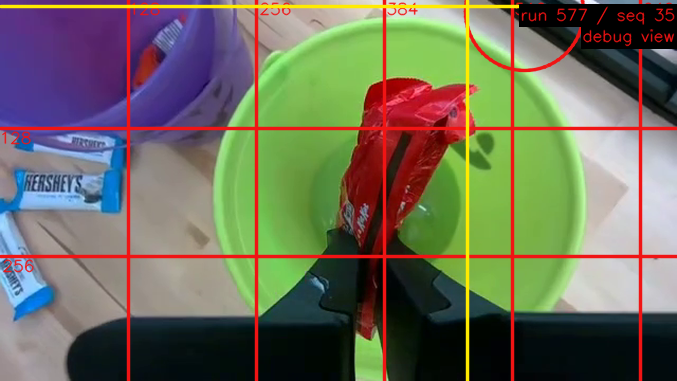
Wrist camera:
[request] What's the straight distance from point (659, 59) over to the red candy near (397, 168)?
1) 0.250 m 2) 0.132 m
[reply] 1
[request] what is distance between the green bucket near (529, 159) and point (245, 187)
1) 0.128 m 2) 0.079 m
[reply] 1
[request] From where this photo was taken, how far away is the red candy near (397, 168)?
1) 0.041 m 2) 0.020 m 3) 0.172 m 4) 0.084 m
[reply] 4
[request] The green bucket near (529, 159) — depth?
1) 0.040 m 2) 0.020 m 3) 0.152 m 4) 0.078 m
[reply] 3
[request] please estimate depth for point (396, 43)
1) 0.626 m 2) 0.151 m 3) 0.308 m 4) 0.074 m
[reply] 2
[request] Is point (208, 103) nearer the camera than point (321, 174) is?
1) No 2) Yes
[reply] 2
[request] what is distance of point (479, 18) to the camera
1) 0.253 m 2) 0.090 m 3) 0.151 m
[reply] 1
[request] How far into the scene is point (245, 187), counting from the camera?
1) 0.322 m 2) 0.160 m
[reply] 2
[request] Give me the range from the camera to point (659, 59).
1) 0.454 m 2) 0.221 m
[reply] 2
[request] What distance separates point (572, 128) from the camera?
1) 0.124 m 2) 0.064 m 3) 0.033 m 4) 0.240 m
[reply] 4
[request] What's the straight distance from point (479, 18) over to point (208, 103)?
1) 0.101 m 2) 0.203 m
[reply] 2
